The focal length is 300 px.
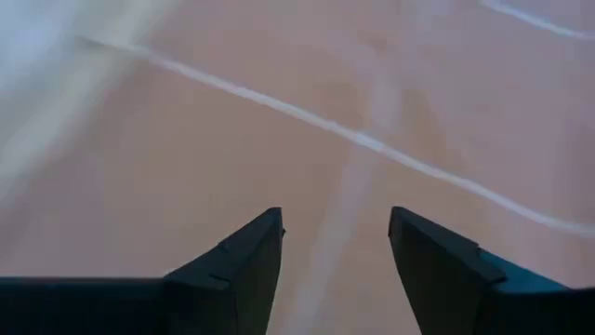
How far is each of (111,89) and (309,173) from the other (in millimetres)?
149

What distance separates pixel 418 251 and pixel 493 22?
26.1 centimetres

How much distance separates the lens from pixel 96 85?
208mm

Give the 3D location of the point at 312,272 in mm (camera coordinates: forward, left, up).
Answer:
(179, -8, -60)

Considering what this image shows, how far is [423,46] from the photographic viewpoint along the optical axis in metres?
0.24

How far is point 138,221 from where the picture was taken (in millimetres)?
181

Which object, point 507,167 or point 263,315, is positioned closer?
point 263,315

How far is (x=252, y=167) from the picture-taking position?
196 millimetres

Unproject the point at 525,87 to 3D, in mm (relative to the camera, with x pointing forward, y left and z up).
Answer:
(234, -177, 66)

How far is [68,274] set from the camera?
0.17 metres

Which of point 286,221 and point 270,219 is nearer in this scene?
point 270,219

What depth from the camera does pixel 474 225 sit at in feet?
0.64

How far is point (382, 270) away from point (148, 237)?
0.14 m

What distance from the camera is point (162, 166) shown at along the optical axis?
0.632 feet

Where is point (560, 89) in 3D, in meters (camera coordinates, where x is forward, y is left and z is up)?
(0.236, -0.206, 0.064)

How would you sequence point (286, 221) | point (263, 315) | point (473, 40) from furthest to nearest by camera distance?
point (473, 40), point (286, 221), point (263, 315)

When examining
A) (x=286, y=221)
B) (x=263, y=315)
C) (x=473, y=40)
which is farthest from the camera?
(x=473, y=40)

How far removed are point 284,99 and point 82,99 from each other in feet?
0.46

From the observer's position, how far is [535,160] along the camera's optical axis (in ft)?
0.70

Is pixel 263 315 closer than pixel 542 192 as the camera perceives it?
Yes

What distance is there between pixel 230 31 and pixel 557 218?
0.27 m

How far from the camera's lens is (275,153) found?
200mm

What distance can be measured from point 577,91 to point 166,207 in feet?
1.05
